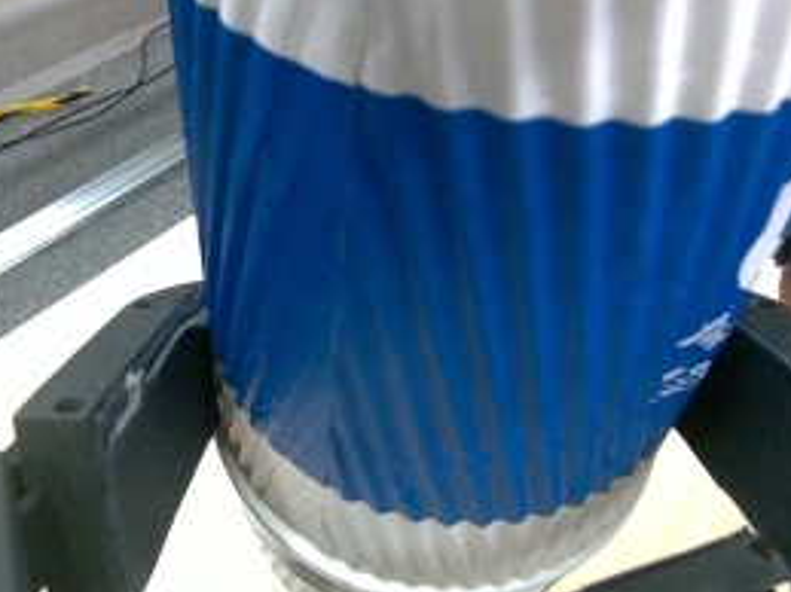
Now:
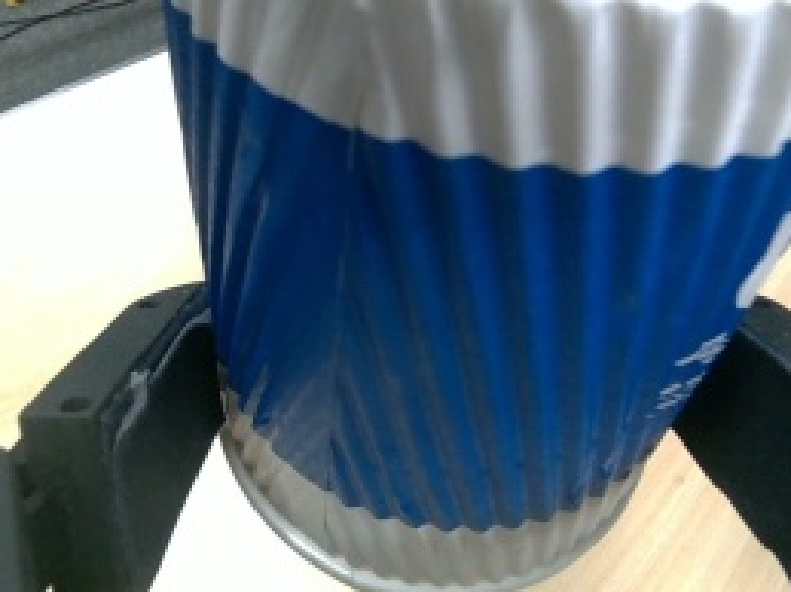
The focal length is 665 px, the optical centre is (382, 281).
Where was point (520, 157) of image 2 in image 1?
moved
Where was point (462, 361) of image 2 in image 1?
moved
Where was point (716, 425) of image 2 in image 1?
on the gripper
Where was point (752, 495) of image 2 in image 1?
on the gripper
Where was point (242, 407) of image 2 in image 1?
on the gripper
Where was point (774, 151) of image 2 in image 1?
moved
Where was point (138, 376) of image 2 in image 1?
on the gripper
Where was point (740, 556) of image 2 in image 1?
out of view
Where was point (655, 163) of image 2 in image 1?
moved
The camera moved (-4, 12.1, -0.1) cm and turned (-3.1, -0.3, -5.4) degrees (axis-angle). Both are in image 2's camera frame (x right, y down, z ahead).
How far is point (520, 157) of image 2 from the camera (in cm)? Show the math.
Match in image 1: it moved, so can't triangulate
Estimated depth: about 4.8 cm
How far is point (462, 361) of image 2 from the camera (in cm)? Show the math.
Match in image 1: it moved, so can't triangulate
Estimated depth: about 6.2 cm
